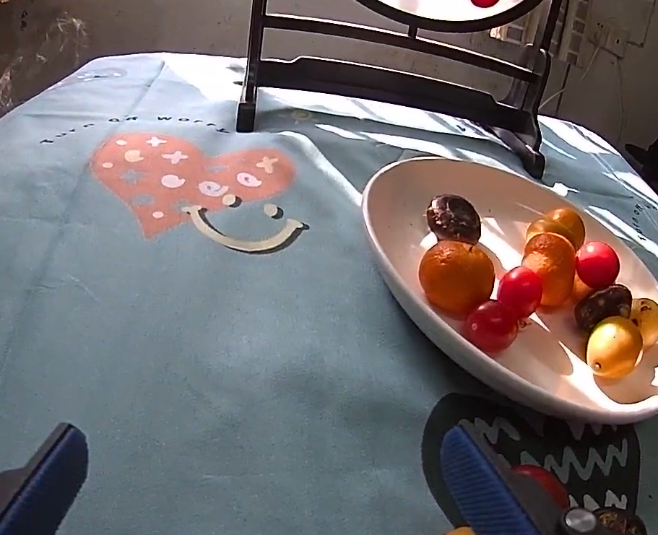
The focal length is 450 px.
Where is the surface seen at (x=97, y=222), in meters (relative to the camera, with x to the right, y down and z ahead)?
(-0.142, -0.030, 0.248)

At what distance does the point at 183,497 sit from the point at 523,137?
544mm

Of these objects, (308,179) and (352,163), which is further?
(352,163)

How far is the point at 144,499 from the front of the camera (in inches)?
5.54

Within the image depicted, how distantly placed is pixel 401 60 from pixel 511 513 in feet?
3.74

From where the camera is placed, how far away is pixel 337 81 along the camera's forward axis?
1.548 feet

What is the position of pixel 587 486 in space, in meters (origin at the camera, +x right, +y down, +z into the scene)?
(0.141, 0.109, 0.184)

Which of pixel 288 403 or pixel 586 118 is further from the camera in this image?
pixel 586 118

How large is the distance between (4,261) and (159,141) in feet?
0.58

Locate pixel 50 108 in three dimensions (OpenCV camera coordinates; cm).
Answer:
(-27.9, -17.2, 37.3)

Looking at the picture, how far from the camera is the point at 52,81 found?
2.665 ft

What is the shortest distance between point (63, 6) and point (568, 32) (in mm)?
1238

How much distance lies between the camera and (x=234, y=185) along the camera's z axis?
0.32m

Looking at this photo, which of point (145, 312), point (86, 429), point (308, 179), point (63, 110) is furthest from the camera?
point (63, 110)

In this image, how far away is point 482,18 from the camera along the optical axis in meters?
0.42

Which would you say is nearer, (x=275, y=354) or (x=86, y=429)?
(x=86, y=429)

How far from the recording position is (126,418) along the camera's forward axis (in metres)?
0.16

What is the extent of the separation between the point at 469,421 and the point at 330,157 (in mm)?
254

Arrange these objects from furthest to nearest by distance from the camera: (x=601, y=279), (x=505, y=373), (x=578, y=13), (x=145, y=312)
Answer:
(x=578, y=13) > (x=601, y=279) > (x=145, y=312) > (x=505, y=373)

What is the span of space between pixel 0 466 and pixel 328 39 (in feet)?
3.52

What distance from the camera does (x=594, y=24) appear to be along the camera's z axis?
3.220 feet

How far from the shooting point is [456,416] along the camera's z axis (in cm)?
20.1

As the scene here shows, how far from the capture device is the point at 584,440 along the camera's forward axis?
8.08 inches
